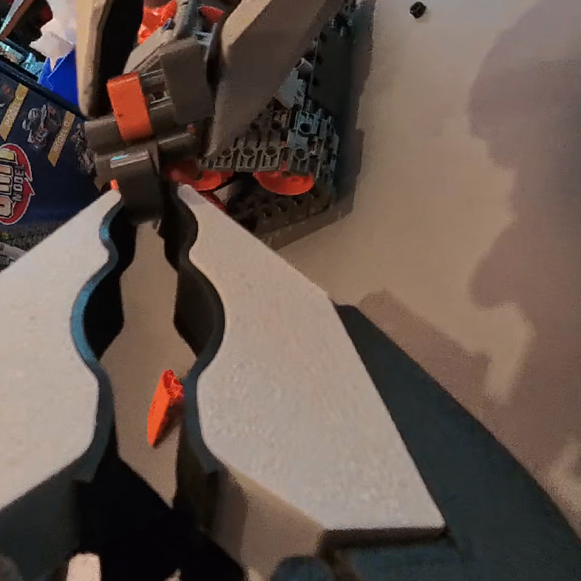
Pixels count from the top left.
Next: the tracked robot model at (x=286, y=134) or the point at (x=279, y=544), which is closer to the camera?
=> point at (x=279, y=544)
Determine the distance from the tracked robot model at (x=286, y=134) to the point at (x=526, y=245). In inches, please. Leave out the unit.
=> 4.9
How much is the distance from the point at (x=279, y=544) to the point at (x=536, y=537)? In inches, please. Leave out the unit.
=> 1.0
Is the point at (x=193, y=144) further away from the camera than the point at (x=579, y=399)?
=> No
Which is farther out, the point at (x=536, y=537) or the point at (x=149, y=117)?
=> point at (x=149, y=117)
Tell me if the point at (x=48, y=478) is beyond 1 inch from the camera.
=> Yes
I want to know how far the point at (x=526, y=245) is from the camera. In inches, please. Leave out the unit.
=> 9.6
